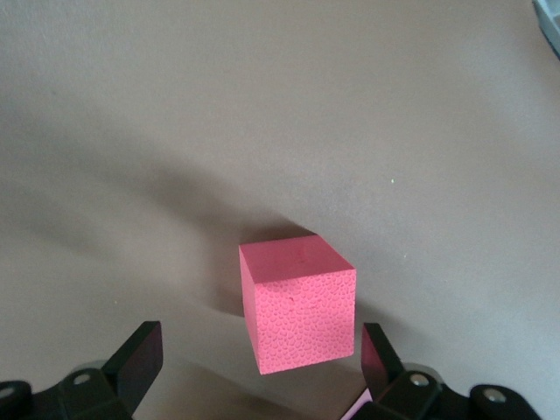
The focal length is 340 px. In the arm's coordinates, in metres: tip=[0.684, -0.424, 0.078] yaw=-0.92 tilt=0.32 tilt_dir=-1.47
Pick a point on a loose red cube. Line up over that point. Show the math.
Loose red cube: pixel (300, 302)
Spot straight below the gripper: (250, 312)
Gap right in the image ≈ 0.027 m
Gap up in the image ≈ 0.004 m
Image right, in the arm's axes = (cos(yaw), sin(yaw)) = (cos(-0.92), sin(-0.92)) = (0.606, -0.796)
Image up, in the arm's axes = (-sin(yaw), cos(yaw)) = (0.796, 0.606)
Move = gap right × image right + gap up × image up = 0.027 × (0.606, -0.796) + 0.004 × (0.796, 0.606) = (0.020, -0.019) m
New position = tip + move = (0.684, -0.424) + (0.020, -0.019) = (0.704, -0.443) m
Distance to move = √(0.020² + (-0.019)²) = 0.028 m
Already lined up (within 0.02 m)? 0.028 ≥ 0.02, so no
